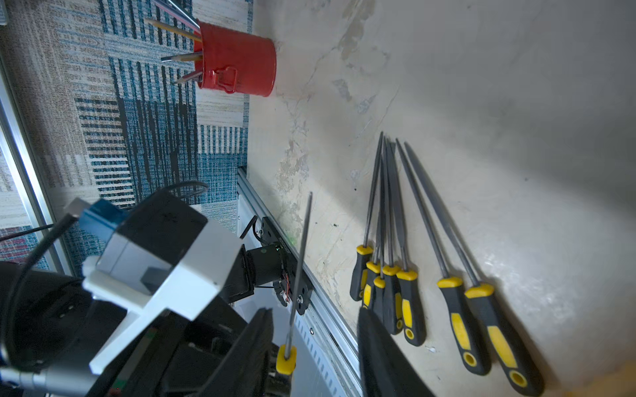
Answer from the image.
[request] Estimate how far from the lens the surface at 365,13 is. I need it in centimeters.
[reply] 22.2 cm.
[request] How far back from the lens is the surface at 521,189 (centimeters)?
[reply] 13.8 cm.
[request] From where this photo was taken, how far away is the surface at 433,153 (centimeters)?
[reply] 18.1 cm.
